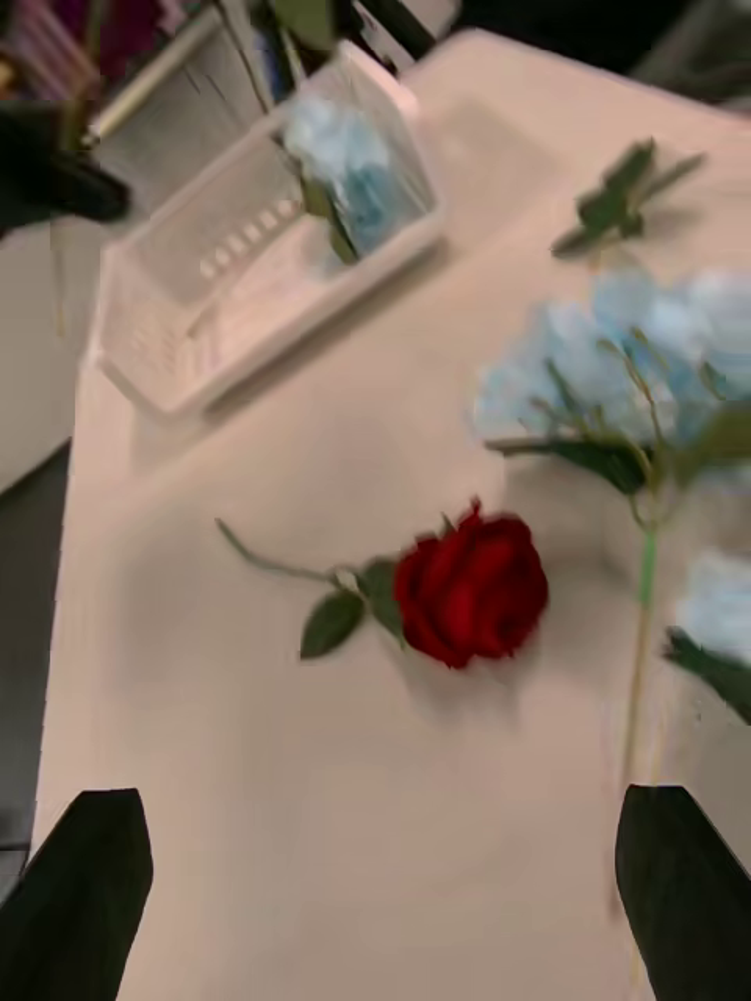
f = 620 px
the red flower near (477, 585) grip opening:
7.5 cm
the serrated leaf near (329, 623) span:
5.6 cm
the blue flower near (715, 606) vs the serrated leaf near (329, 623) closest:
the blue flower
